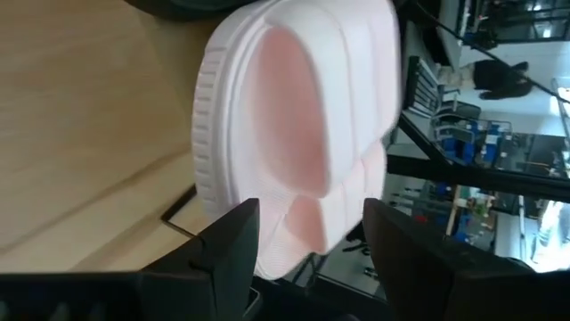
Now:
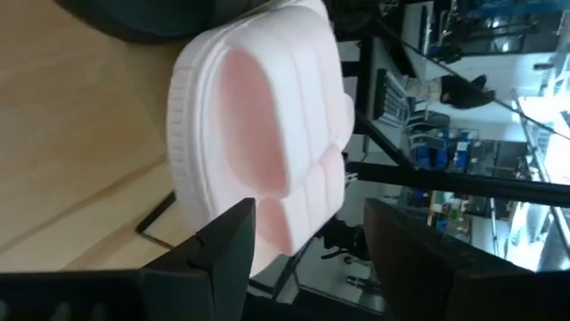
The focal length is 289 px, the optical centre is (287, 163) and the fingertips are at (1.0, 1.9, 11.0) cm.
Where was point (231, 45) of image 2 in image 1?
[271, 23]
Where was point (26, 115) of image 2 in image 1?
[51, 99]
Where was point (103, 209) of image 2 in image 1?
[128, 197]
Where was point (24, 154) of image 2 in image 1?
[49, 140]
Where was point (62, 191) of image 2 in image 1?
[84, 180]
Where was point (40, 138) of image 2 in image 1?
[64, 124]
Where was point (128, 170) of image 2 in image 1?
[154, 159]
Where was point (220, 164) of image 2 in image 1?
[250, 160]
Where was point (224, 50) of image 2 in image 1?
[264, 28]
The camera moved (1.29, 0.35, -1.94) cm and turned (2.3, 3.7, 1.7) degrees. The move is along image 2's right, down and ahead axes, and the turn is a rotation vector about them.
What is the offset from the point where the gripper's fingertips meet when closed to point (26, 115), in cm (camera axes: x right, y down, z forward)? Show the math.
Same point in image 1: (51, 99)
Lens distortion: small
Corrected for the turn = (51, 99) rotated by (-2.3, -3.7, -1.7) degrees = (18, 115)
Shift in x = 18 - 26 = -8 px, too small to triangulate
Depth ≈ 22.5 cm
Right of the camera ≈ -20.6 cm
Down from the camera ≈ -3.8 cm
Offset = (right, down, depth) - fingertips = (-20.6, -3.8, 22.5) - (1.0, 1.9, 11.0) = (-21.6, -5.7, 11.5) cm
Between the fingers? no
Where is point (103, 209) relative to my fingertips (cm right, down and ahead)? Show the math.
Same point in image 1: (128, 197)
Lens distortion: small
Corrected for the turn = (128, 197) rotated by (-2.3, -3.7, -1.7) degrees = (103, 216)
Shift in y = 216 - 209 = 7 px, too small to triangulate
Depth ≈ 28.7 cm
Right of the camera = (x - centre x) · depth / focal length = (103 - 287) · 28.7 / 289 = -18.3 cm
Down from the camera = (y - centre y) · depth / focal length = (209 - 163) · 28.7 / 289 = 4.6 cm
Offset = (right, down, depth) - fingertips = (-18.3, 4.6, 28.7) - (1.0, 1.9, 11.0) = (-19.3, 2.7, 17.7) cm
Between the fingers? no
